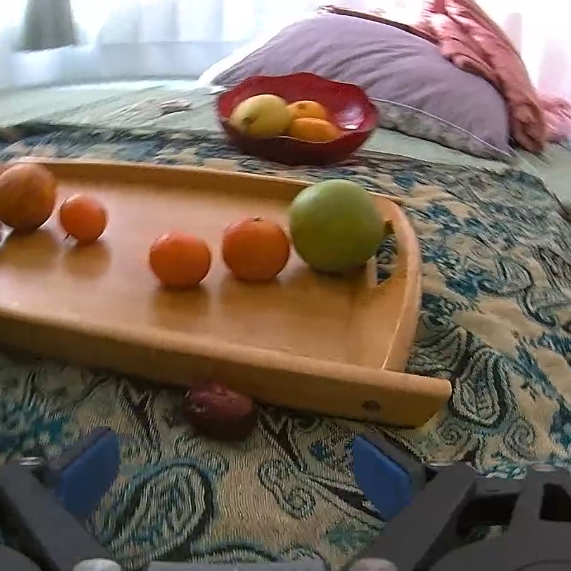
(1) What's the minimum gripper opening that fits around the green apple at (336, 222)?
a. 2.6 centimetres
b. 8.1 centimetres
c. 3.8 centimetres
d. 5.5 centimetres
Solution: d.
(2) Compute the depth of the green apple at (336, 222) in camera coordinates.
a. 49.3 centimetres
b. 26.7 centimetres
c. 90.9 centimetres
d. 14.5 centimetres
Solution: b.
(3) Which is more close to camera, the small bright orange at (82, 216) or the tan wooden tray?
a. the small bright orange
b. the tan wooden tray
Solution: b.
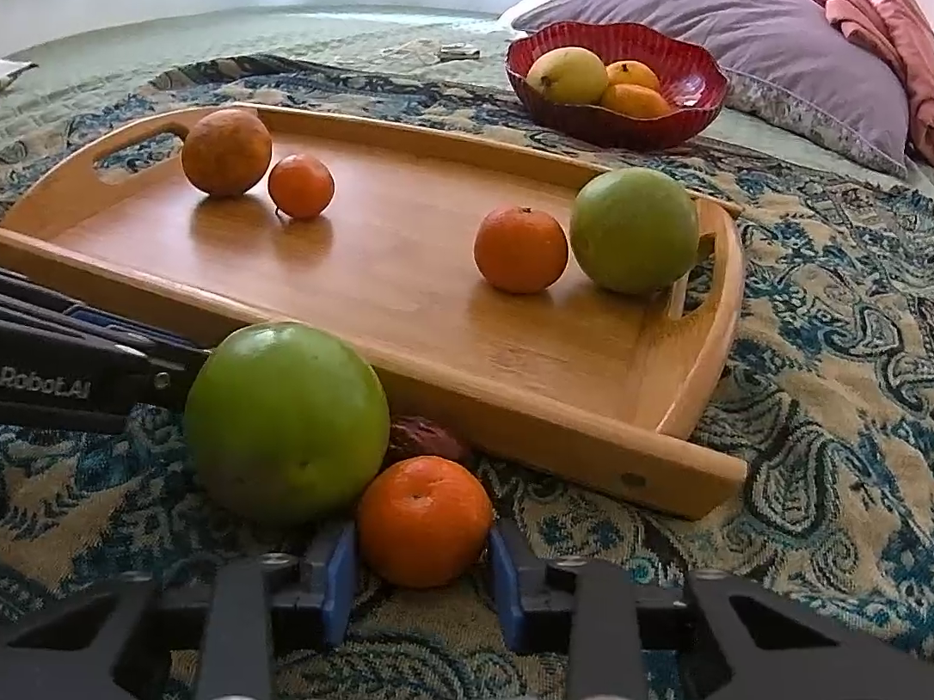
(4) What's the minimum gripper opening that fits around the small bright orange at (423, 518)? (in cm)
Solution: 3.3 centimetres
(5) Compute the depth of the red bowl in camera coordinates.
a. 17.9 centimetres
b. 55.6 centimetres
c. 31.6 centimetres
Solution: b.
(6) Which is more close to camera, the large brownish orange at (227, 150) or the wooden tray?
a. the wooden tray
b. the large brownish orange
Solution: a.
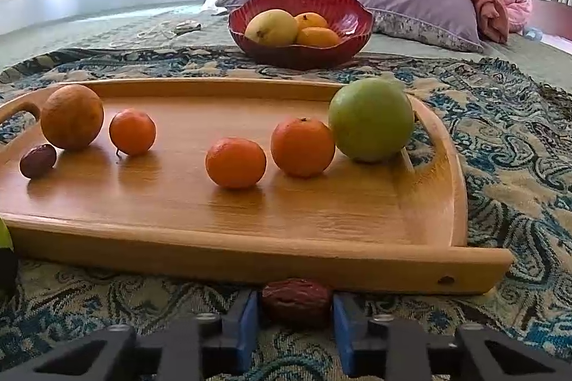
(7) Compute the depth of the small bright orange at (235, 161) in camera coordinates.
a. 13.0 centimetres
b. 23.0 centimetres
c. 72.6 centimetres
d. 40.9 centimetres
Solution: b.
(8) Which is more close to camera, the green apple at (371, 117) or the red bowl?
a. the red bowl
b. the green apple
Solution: b.
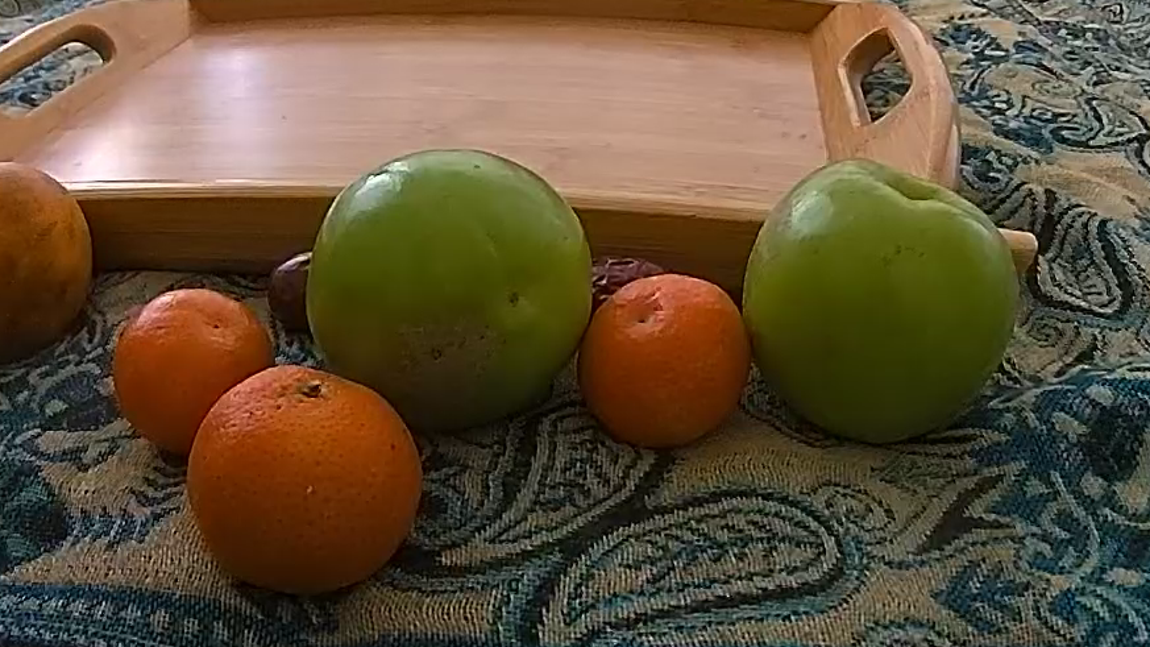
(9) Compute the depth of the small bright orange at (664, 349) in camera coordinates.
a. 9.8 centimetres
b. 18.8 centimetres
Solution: b.
